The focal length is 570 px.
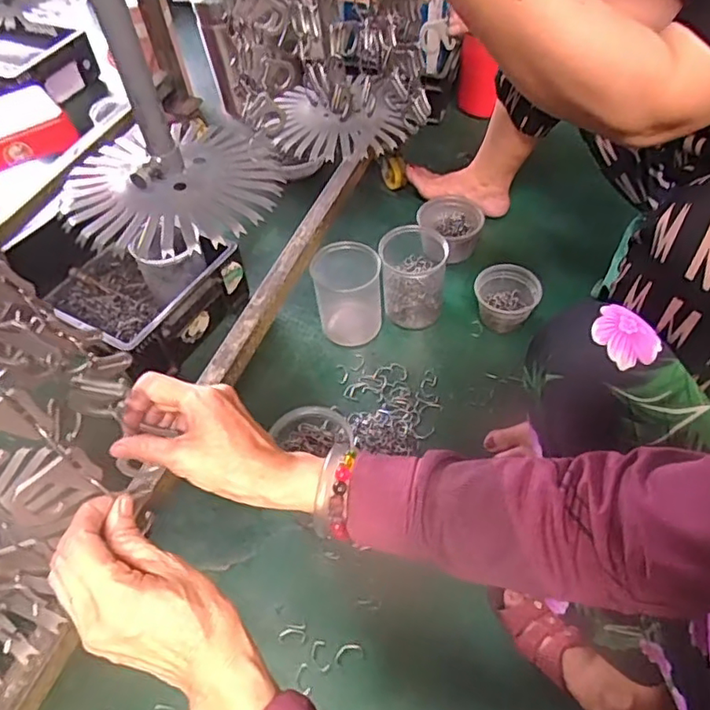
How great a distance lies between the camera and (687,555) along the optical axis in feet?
0.946

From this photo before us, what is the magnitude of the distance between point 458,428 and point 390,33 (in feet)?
1.729

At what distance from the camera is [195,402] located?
0.381 meters

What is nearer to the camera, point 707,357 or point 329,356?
point 707,357

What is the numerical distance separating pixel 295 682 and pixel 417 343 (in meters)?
0.504

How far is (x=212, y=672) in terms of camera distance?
32.1 centimetres

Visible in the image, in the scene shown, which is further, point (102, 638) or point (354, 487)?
point (354, 487)

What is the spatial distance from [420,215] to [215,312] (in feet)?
1.322

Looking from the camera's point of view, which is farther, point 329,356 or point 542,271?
point 542,271

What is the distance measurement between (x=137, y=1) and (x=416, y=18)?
656mm

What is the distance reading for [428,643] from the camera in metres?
0.649

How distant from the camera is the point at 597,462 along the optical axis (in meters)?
0.355

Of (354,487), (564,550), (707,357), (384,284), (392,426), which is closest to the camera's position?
(564,550)

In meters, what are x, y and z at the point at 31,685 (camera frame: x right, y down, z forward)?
(-0.279, 0.287, 0.517)

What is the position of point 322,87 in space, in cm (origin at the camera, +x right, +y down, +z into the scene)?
(-3.6, -30.2, 64.9)

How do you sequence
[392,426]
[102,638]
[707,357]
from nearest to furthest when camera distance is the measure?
1. [102,638]
2. [707,357]
3. [392,426]

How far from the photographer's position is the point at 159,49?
3.700ft

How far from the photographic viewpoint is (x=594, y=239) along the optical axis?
3.169 feet

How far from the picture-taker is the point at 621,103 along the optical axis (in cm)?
41.2

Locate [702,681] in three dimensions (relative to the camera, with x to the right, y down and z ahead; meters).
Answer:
(0.262, 0.246, 0.418)

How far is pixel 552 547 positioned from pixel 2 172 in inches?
47.55

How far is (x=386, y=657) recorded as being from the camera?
64.9cm

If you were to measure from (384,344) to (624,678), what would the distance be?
557 millimetres
